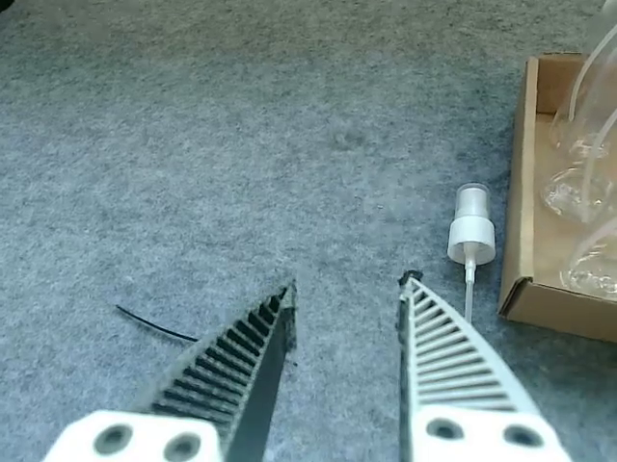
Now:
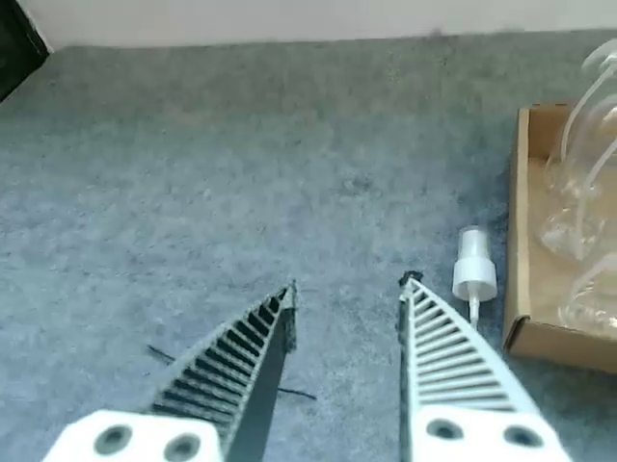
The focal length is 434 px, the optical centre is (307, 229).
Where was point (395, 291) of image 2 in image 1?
[386, 252]
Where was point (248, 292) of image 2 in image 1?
[227, 250]
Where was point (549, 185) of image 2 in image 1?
[556, 142]
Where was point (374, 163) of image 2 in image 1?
[368, 116]
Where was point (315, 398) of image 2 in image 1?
[296, 364]
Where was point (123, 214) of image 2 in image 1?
[95, 165]
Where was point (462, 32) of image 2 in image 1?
out of view
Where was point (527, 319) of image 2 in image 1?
[529, 281]
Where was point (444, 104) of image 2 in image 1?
[446, 55]
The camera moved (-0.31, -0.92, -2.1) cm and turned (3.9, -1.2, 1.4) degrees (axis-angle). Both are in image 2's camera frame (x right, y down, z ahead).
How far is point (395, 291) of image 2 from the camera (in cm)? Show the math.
Match in image 1: (386, 252)
Lens distortion: small
Without the rotation = (386, 252) rotated by (-3.9, 1.2, -1.4) degrees = (397, 280)
Parallax in y = 280 - 291 = -11 px
Pixels from centre = 280 - 229 = 51 px
Depth = (focal length * move down - pixels from centre * move ahead) / parallax = (434 * (-0.92) - 51 * (-2.1)) / (-11) = (-399.28 - (-107.1)) / (-11) = -292.18 / (-11) = 26.6 cm
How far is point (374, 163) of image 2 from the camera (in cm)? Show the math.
Match in image 1: (368, 116)
Lens distortion: small
Without the rotation = (368, 116) rotated by (-3.9, 1.2, -1.4) degrees = (374, 145)
Parallax in y = 145 - 163 = -18 px
Pixels from centre = 145 - 229 = -84 px
Depth = (focal length * move down - pixels from centre * move ahead) / parallax = (434 * (-0.92) - (-84) * (-2.1)) / (-18) = (-399.28 - 176.4) / (-18) = -575.68 / (-18) = 32.0 cm
